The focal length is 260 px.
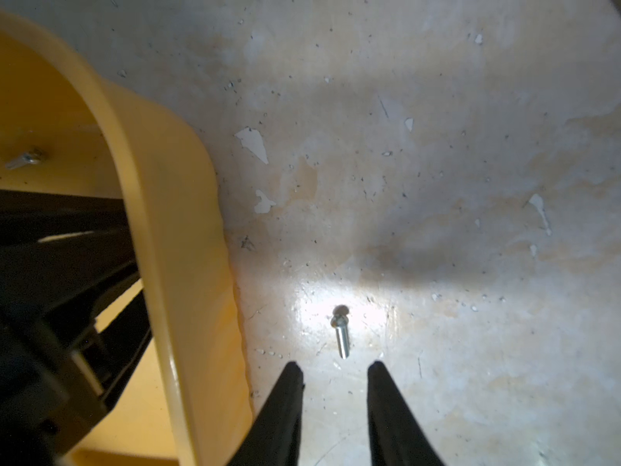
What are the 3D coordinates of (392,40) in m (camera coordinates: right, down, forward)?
(0.037, -0.081, 0.115)

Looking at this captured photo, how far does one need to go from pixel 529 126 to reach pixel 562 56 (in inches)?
1.12

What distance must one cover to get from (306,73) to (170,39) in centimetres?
6.9

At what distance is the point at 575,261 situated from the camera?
120mm

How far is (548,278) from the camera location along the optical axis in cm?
12.4

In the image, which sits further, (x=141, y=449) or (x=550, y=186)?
(x=141, y=449)

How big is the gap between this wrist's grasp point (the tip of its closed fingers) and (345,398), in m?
0.071

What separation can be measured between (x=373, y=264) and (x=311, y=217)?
3.9cm

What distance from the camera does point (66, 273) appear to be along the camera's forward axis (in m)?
0.075

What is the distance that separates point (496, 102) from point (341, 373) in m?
0.149

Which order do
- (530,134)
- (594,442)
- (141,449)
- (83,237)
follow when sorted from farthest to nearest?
(141,449) > (594,442) > (530,134) > (83,237)

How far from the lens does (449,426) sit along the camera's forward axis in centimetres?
14.6

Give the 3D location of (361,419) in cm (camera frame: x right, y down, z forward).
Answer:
(3.0, 10.2, 15.3)

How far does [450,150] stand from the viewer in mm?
120

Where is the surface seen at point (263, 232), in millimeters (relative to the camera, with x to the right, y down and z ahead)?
(-25, -1, 140)

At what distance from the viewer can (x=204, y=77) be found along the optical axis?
0.428ft

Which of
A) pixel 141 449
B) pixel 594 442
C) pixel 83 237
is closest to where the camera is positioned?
pixel 83 237

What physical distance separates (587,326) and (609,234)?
4.4 centimetres

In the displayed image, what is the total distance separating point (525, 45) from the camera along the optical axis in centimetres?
10.8

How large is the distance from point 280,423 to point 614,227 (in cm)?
16.3

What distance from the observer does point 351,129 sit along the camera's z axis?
125mm

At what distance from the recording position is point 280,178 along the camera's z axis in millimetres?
134

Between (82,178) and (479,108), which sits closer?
(479,108)

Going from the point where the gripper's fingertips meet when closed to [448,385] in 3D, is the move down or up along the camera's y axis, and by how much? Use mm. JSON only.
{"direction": "down", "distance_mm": 28}

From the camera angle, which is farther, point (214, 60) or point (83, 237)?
point (214, 60)

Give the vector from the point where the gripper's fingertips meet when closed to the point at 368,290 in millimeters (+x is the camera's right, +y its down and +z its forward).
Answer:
(27, -21, 42)

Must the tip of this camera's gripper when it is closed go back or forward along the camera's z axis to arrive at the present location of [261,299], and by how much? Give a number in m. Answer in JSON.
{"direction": "forward", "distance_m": 0.052}
